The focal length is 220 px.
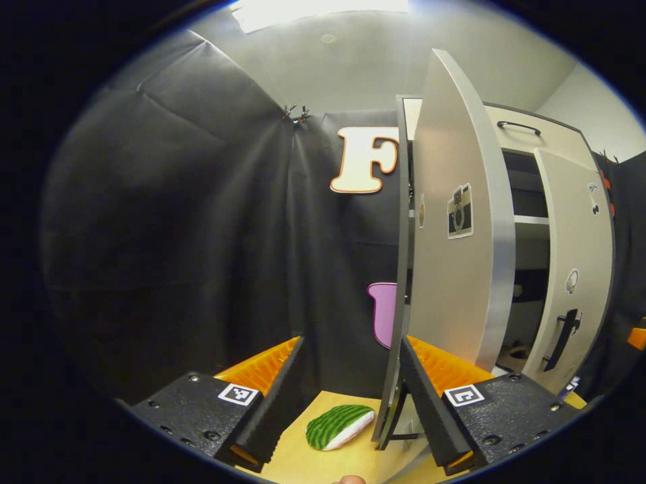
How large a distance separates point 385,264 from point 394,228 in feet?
0.433

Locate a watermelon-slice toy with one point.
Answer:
(339, 427)

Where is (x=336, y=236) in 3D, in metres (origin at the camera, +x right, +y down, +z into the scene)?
(0.045, -0.019, 0.709)

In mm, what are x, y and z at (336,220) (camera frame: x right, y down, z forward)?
(45, -80, 710)

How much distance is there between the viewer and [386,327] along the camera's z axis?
2.084 feet

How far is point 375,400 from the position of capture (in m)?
0.670

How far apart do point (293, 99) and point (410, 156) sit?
0.814 meters

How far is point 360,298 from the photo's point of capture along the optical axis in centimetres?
68.3

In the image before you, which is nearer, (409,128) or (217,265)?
(409,128)

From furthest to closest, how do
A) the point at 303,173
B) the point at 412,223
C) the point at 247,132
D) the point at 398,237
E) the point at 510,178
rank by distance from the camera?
the point at 303,173
the point at 398,237
the point at 247,132
the point at 510,178
the point at 412,223

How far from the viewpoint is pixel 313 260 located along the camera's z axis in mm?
735

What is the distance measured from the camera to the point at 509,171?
0.333 metres

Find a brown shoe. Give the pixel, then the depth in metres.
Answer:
(517, 349), 0.309 metres

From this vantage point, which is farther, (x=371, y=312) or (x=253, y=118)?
(x=371, y=312)

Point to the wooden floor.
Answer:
[302, 460]

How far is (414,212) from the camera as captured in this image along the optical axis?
309mm

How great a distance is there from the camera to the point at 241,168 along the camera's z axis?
0.520 m

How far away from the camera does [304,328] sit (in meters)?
0.695

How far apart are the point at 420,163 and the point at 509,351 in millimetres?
573

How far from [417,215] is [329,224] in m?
0.441
